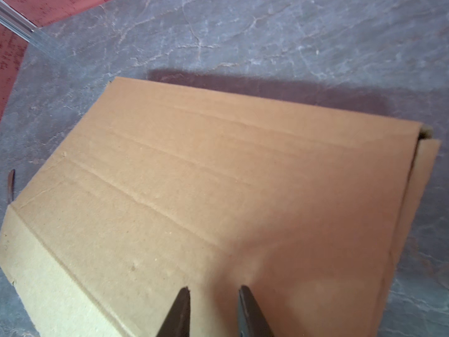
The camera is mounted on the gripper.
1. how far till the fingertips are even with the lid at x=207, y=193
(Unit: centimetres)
~4.9 cm
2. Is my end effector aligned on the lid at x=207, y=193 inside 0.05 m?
Yes
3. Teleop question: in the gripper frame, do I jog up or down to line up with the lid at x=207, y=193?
Up
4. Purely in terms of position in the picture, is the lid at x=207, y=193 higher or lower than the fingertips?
Higher
